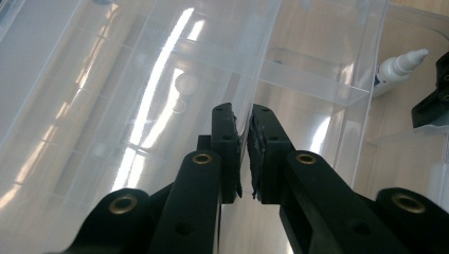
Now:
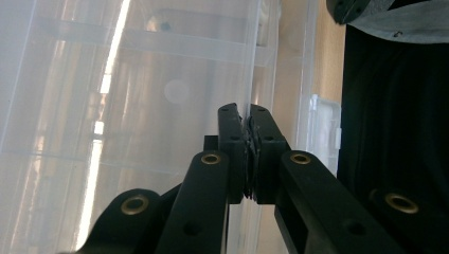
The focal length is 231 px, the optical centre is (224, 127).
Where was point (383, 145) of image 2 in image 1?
out of view
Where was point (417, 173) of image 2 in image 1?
out of view
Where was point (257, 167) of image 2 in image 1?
on the gripper
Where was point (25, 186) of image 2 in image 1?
hidden
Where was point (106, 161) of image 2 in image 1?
hidden
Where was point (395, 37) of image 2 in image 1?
out of view
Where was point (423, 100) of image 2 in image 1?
out of view
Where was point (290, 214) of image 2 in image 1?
on the gripper
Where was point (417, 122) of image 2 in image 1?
out of view
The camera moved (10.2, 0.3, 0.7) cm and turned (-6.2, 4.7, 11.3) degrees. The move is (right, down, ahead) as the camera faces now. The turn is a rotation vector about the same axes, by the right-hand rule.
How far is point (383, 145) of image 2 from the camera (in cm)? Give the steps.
In image 1: out of view, so can't triangulate
Depth ≈ 28.0 cm
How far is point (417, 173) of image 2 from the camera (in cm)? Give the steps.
In image 1: out of view, so can't triangulate
Depth ≈ 24.5 cm
